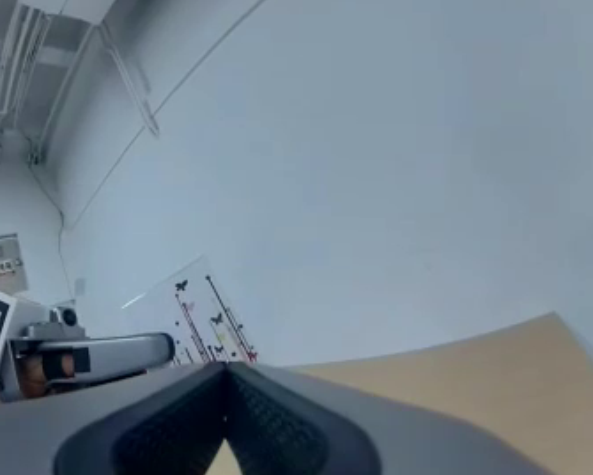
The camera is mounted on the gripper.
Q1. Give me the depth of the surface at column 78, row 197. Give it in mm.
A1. Depth: 1704 mm.

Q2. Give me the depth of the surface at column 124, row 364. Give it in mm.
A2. Depth: 160 mm.

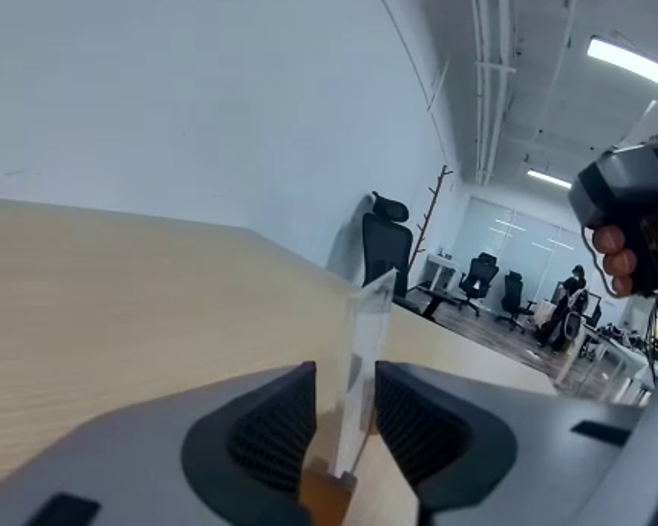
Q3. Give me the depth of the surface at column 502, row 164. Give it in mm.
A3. Depth: 3879 mm.

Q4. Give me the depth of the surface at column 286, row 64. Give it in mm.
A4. Depth: 661 mm.

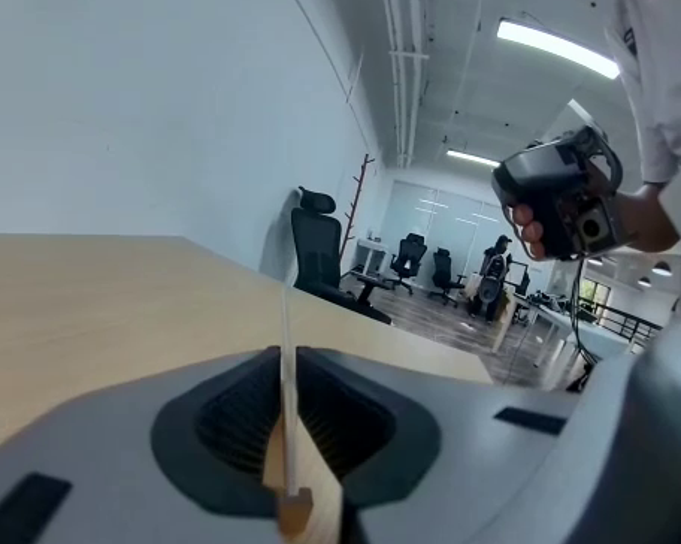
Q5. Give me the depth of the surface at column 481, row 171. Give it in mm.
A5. Depth: 4671 mm.

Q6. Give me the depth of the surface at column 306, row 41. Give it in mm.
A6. Depth: 930 mm.

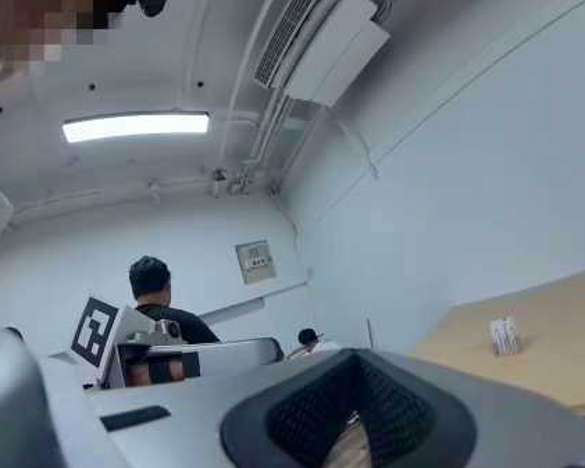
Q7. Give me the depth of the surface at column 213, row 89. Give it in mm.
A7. Depth: 1987 mm.

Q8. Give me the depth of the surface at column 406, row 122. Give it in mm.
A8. Depth: 1400 mm.

